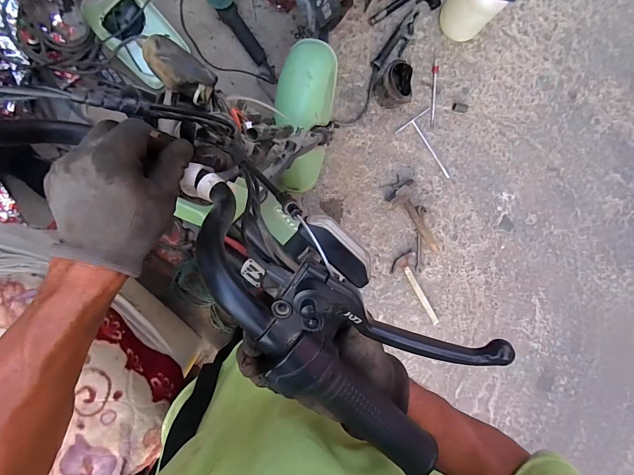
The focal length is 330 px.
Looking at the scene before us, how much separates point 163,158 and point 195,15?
1.308 m

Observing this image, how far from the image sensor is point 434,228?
1.375m

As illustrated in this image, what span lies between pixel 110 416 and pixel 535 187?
1.658 meters

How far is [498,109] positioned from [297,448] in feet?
5.077

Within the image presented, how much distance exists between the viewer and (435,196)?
136.5cm

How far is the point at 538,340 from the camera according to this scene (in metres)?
1.459

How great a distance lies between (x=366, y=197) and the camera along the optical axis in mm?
1337

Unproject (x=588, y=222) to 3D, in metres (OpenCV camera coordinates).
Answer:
(1.219, -0.068, 1.466)

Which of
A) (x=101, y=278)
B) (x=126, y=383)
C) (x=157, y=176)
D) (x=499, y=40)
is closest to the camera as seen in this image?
(x=101, y=278)

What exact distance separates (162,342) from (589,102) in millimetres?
1895

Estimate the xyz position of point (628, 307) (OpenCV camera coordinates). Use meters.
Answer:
(1.464, 0.326, 1.535)

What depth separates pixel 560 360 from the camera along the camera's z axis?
1.483 meters

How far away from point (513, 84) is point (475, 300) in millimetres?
938

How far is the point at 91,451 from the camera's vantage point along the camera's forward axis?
1.825 feet

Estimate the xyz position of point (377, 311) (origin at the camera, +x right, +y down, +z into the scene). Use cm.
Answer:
(24.8, 30.5, 134.8)

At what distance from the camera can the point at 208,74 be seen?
0.430 metres

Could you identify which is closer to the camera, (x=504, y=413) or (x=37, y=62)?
(x=37, y=62)

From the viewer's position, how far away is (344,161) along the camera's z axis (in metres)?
1.328

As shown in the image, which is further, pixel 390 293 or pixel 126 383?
pixel 390 293

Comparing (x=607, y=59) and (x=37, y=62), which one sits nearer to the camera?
(x=37, y=62)

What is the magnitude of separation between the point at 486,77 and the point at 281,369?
1.582 metres

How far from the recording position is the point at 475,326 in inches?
55.65

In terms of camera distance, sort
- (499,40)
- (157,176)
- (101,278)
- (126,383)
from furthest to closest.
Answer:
(499,40), (126,383), (157,176), (101,278)
